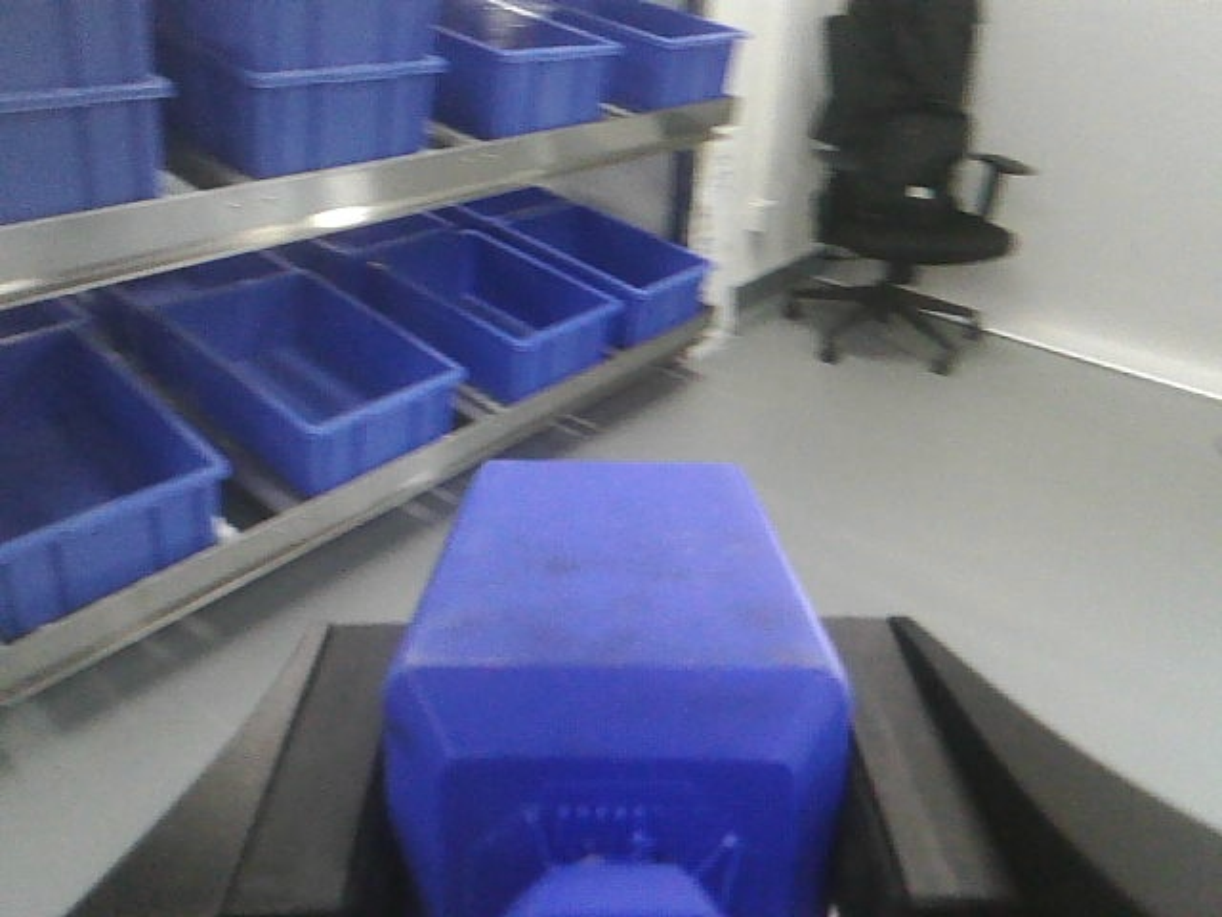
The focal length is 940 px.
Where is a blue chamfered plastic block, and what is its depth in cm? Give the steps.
Position in the image: (617, 688)
Edges: (386, 689), (846, 689)
Size in pixels = 846 - 386 = 460 px
Real size ≈ 4.0 cm
Distance from the camera = focal length × real size / size in pixels = 940 × 4.0 / 460 = 8.2 cm
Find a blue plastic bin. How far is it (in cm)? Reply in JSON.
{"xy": [69, 530], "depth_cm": 119.2}
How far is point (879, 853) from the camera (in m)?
0.076
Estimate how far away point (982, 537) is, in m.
2.017
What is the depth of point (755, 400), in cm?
253.0
